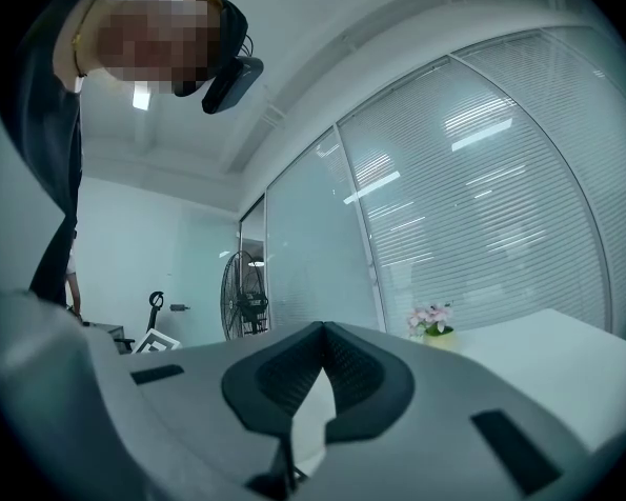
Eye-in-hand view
What's the range from the camera to point (197, 148)? Measure in cm. Roughly is fine.
214 cm
Please estimate how far point (305, 294) lies from point (235, 234). Measure in cm. Roughly is fine.
172 cm
Report the depth value at point (433, 243). Measure in cm. Roughly is fine.
58 cm
